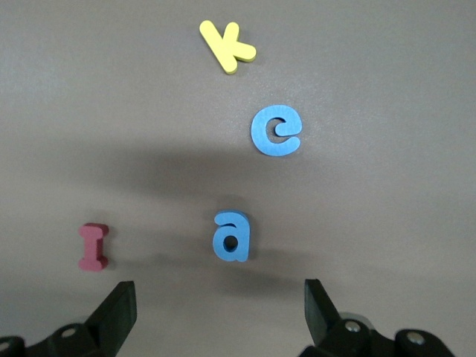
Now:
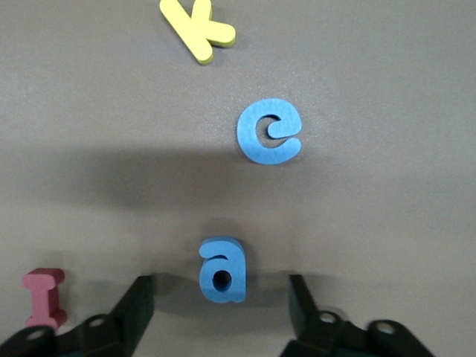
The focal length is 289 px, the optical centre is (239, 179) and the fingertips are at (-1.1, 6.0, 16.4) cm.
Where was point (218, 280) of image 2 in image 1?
[227, 243]
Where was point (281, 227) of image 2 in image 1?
[280, 207]
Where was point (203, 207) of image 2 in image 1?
[220, 186]
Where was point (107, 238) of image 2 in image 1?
[143, 204]
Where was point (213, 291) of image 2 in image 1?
[223, 251]
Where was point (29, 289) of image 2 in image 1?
[83, 237]
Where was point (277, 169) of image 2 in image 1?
[280, 160]
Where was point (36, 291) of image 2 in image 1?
[88, 239]
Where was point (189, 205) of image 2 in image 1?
[209, 184]
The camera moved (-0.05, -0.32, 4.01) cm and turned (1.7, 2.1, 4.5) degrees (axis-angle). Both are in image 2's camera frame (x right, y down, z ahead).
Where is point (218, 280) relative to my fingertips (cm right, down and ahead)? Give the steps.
Same point in image 1: (227, 243)
Lens distortion: small
Without the rotation = (227, 243) rotated by (-1.7, -2.1, -4.5) degrees = (222, 253)
Disparity in y = 253 − 280 = -27 px
Pixels from centre = 253 − 179 = 74 px
Depth = (focal length × move down − pixels from centre × move ahead) ÷ disparity = (289 × (-0.32) − 74 × 4.01) ÷ (-27) = (-92.48 − 296.74) ÷ (-27) = -389.22 ÷ (-27) = 14.4 cm
Right of the camera = (x − centre x) × depth ÷ focal length = (218 − 239) × 14.4 ÷ 289 = -1.0 cm
Down from the camera = (y − centre y) × depth ÷ focal length = (280 − 179) × 14.4 ÷ 289 = 5.0 cm
Offset = (right, down, depth) − fingertips = (-1.0, 5.0, 14.4) − (-1.1, 6.0, 16.4) = (0.1, -1.0, -2.0) cm
Is that point where the fingertips would close? maybe
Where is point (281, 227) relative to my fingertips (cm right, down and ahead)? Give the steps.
Same point in image 1: (280, 207)
Lens distortion: small, but the point shifts too little to triangulate reliably
Estimated depth ≈ 14.8 cm
Right of the camera = (x − centre x) × depth ÷ focal length = (281 − 239) × 14.8 ÷ 289 = 2.2 cm
Down from the camera = (y − centre y) × depth ÷ focal length = (227 − 179) × 14.8 ÷ 289 = 2.5 cm
Offset = (right, down, depth) − fingertips = (2.2, 2.5, 14.8) − (-1.1, 6.0, 16.4) = (3.3, -3.5, -1.6) cm
Is that point where the fingertips would close? no
